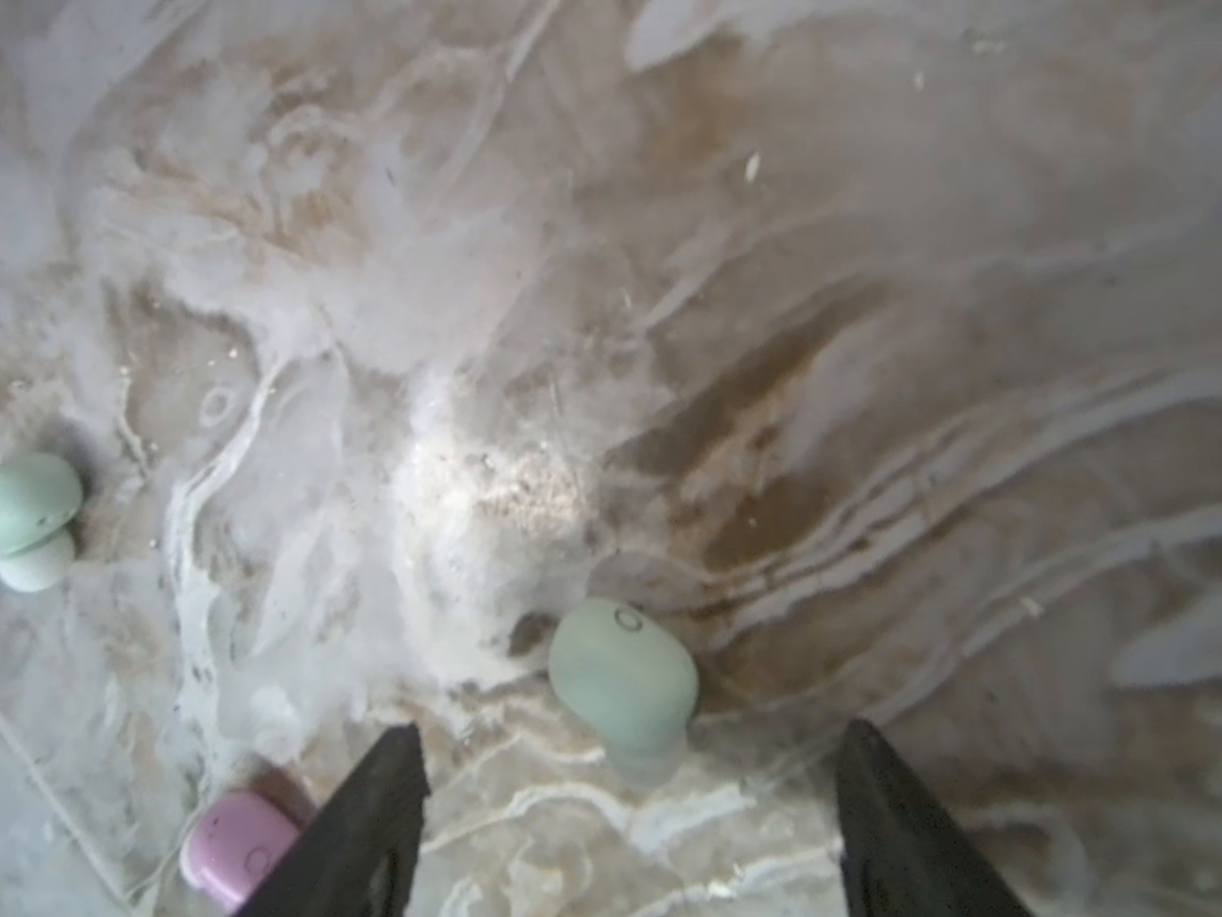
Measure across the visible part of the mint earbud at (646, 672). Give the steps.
Real size ~ 1.7 cm
Endpoints: (585, 721), (681, 645)
Size in the image = sqrt((681 - 585)**2 + (721 - 645)**2) = 122 px
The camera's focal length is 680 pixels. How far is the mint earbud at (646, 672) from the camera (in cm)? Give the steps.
Depth = focal length * real size / size in the image = 680 * 1.7 / 122 = 9.5 cm
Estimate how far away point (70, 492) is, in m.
0.130
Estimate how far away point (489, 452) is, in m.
0.105
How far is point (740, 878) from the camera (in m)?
0.108
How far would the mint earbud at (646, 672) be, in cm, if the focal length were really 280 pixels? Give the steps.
Depth = focal length * real size / size in the image = 280 * 1.7 / 122 = 3.9 cm
